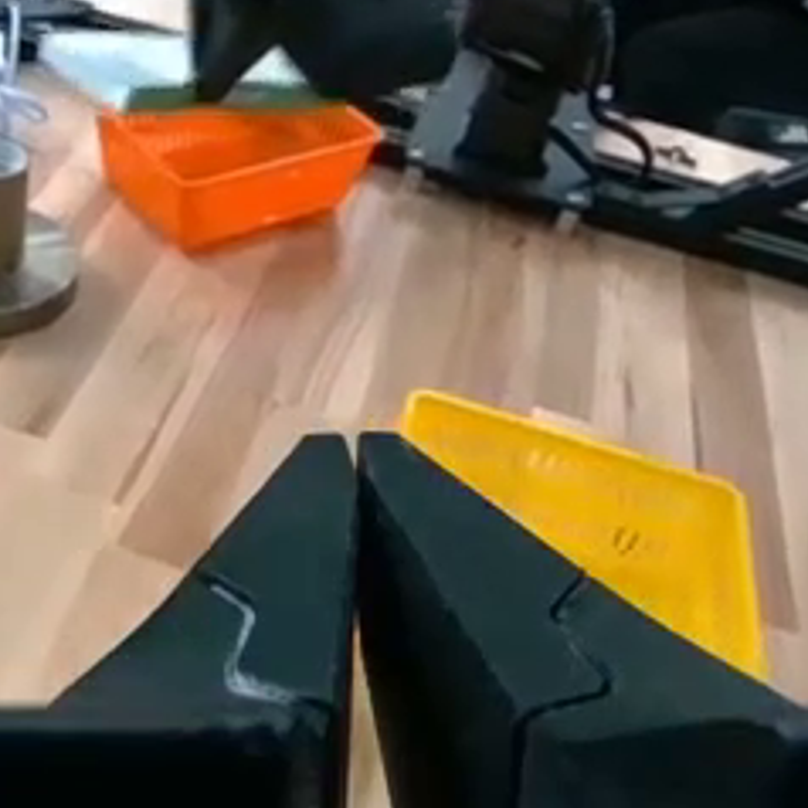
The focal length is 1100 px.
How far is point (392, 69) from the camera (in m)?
0.429
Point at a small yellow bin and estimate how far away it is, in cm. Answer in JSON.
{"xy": [629, 514], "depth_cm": 51.1}
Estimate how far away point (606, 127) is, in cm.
81.4
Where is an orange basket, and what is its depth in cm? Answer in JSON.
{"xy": [222, 174], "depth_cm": 69.1}
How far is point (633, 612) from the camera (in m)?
0.069
